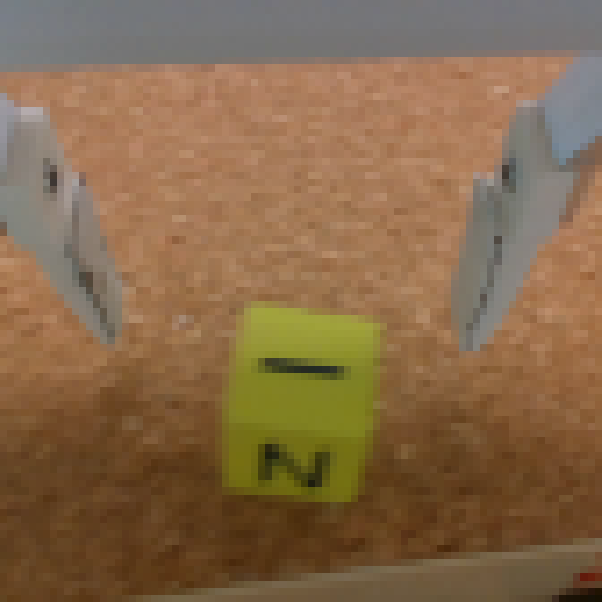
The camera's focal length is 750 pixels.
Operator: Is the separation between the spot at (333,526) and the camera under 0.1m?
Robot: No
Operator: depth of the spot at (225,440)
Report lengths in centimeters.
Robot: 17cm
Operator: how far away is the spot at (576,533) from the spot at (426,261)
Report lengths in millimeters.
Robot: 95mm
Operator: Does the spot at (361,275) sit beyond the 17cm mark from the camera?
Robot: Yes
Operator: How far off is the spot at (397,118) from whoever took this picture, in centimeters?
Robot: 29cm
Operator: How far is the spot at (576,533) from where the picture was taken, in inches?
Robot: 8in
